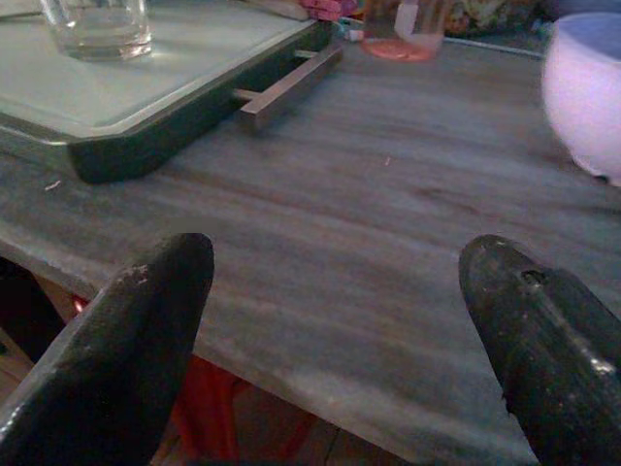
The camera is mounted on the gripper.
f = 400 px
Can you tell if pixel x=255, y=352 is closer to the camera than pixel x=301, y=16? yes
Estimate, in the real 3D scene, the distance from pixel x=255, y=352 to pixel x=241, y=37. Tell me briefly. Close to 26.5 cm.
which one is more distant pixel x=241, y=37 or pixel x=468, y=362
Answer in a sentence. It would be pixel x=241, y=37.
